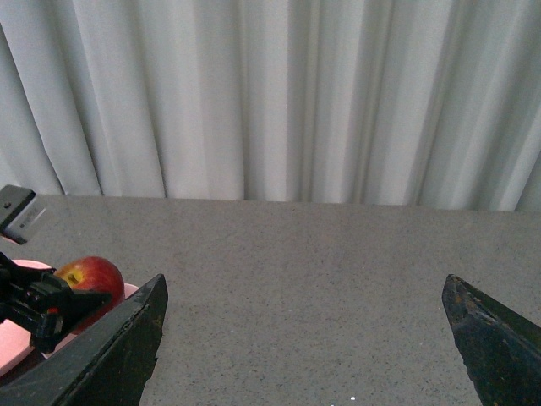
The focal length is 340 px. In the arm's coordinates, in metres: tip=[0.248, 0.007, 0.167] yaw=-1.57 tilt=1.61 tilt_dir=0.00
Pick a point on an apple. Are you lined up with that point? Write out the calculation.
Apple: pixel (96, 274)
Spot straight below the gripper: below the image
Gap right in the image ≈ -0.210 m
Gap up in the image ≈ 0.223 m
Image right, in the arm's axes = (cos(yaw), sin(yaw)) = (cos(-1.57), sin(-1.57)) = (0.001, -1.000)
Image up, in the arm's axes = (-sin(yaw), cos(yaw)) = (1.000, 0.001)
Move = gap right × image right + gap up × image up = -0.210 × (0.001, -1.000) + 0.223 × (1.000, 0.001) = (0.223, 0.210) m
Target = tip + move = (0.248, 0.007) + (0.223, 0.210) = (0.471, 0.217) m
Length of the move = √(0.223² + 0.210²) = 0.306 m
Lined up (within 0.02 m)? 0.306 ≥ 0.02, so no
